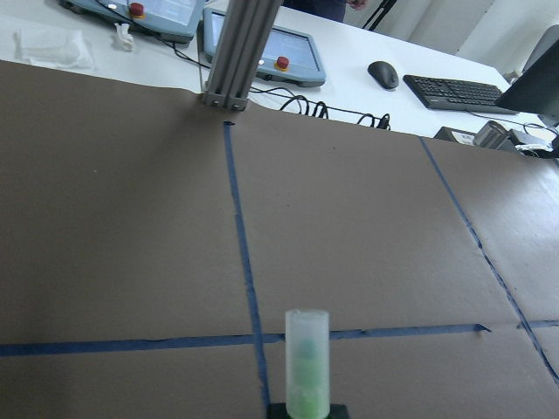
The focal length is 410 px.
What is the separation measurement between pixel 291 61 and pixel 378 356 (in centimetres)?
74.4

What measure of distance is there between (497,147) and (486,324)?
1.807 feet

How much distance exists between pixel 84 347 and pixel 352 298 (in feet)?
0.956

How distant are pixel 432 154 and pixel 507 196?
6.46 inches

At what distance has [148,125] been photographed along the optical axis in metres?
0.558

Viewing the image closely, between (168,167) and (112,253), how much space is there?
0.147 metres

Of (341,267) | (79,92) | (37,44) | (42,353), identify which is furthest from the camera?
(37,44)

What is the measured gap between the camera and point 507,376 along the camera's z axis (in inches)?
19.42

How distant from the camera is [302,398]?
9.01 inches

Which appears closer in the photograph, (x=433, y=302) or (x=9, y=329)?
(x=9, y=329)

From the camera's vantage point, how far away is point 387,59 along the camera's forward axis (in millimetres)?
1264

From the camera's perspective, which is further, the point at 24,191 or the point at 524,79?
the point at 524,79

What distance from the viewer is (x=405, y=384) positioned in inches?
17.24

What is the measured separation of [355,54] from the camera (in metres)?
1.208

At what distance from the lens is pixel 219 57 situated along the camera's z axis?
563 millimetres

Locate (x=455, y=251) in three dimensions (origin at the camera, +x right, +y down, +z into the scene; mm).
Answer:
(266, 61, 616)

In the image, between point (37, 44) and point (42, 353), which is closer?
point (42, 353)

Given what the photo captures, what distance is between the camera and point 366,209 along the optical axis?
23.86 inches

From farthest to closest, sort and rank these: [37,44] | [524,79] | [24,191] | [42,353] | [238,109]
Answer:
[524,79], [37,44], [238,109], [24,191], [42,353]

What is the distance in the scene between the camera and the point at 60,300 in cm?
37.0

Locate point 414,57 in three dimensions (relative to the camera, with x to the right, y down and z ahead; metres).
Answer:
(0.451, -0.519, 1.362)

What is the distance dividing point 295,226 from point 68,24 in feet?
2.151

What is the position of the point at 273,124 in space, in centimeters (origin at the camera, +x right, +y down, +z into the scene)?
(-1.0, -14.2, 66.1)
